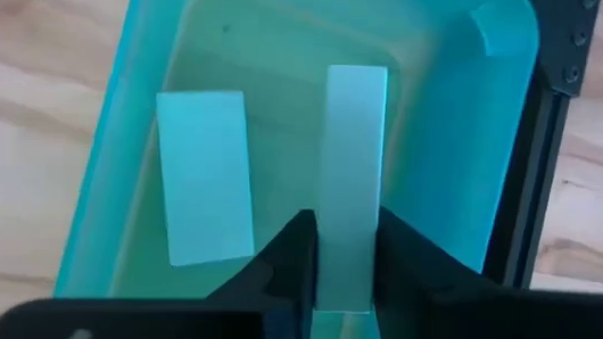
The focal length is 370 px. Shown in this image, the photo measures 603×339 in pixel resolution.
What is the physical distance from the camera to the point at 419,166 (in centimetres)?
18.1

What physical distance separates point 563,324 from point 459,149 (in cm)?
14.1

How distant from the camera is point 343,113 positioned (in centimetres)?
8.8

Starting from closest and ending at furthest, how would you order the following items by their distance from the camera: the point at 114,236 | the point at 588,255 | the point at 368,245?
the point at 368,245 < the point at 114,236 < the point at 588,255

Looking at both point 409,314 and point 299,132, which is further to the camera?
point 299,132

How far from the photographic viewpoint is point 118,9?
0.484ft

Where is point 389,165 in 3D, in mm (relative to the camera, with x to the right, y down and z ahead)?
(45, -2, 190)

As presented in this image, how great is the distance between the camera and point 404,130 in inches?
7.49

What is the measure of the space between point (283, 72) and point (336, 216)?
101 mm

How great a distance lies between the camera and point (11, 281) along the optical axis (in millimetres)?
143

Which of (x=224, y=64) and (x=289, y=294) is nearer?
(x=289, y=294)

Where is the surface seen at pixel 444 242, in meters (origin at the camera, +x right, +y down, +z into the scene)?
(0.062, 0.032, 0.159)

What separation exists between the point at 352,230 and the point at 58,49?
0.442ft

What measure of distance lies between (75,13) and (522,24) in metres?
0.182

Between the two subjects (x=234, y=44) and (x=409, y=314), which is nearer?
(x=409, y=314)

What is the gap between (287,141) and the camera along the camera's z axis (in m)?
0.175

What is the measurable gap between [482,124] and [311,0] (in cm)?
9.7

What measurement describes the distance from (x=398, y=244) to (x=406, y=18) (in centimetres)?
14.6

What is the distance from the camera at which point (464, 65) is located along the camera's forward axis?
0.174m

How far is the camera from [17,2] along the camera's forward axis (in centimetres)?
13.6

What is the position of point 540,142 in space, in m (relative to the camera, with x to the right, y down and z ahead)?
(0.129, -0.014, 0.198)

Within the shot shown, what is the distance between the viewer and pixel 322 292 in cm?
9.1

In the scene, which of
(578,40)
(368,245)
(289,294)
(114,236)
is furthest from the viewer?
(578,40)
